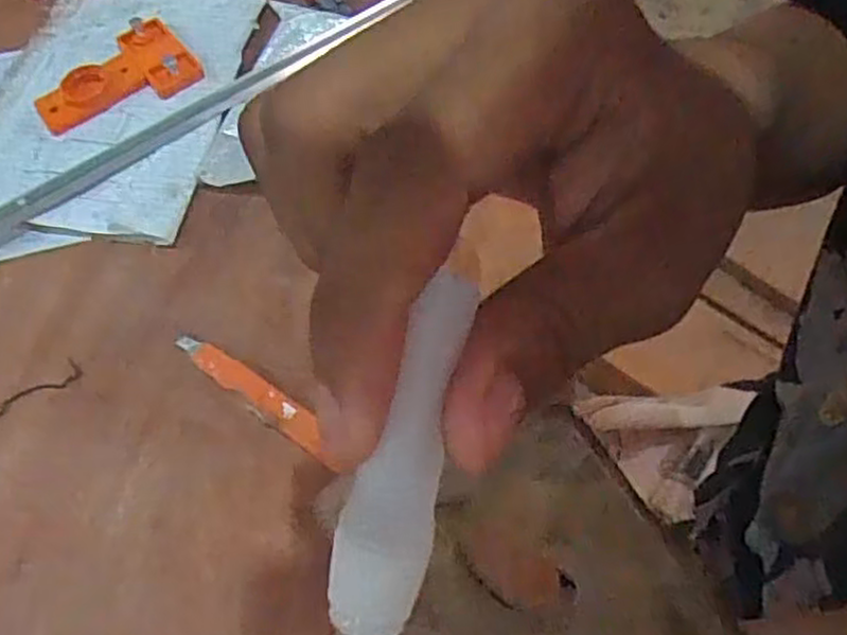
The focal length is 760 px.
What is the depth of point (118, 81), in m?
0.57
